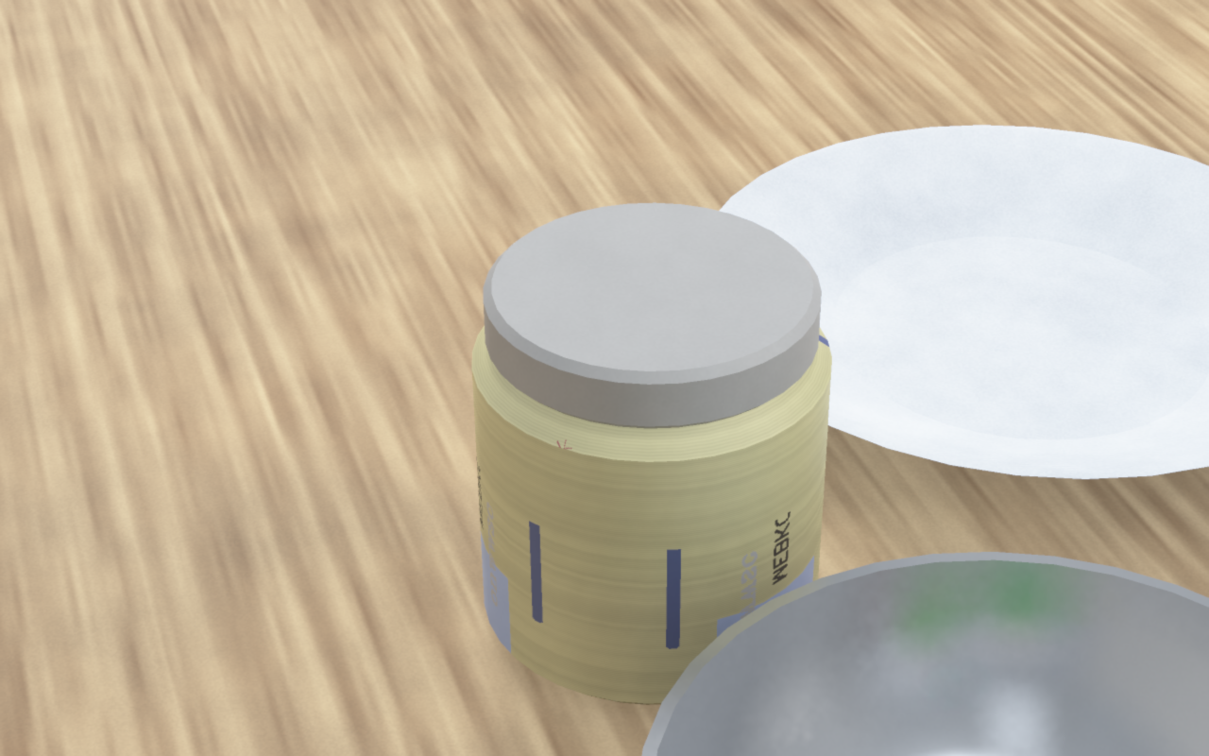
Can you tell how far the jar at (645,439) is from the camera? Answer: 450 millimeters
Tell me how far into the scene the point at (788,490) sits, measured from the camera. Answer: 470 millimeters
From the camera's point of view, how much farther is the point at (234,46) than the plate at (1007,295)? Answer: 163 millimeters
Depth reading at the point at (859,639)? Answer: 468 millimeters
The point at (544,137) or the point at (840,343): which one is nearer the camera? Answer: the point at (840,343)
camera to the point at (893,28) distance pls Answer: 813 millimeters
